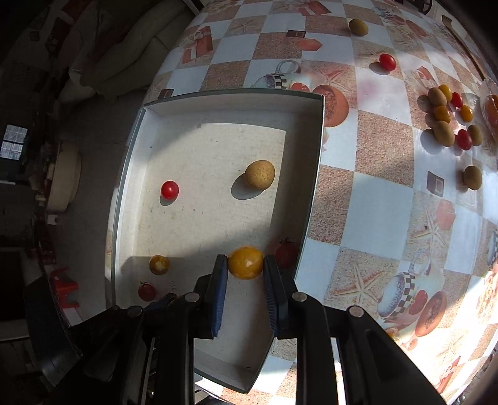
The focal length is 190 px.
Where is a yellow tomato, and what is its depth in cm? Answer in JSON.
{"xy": [246, 262], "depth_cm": 11.3}
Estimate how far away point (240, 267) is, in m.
0.113
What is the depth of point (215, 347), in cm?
17.9
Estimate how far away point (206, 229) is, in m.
0.186
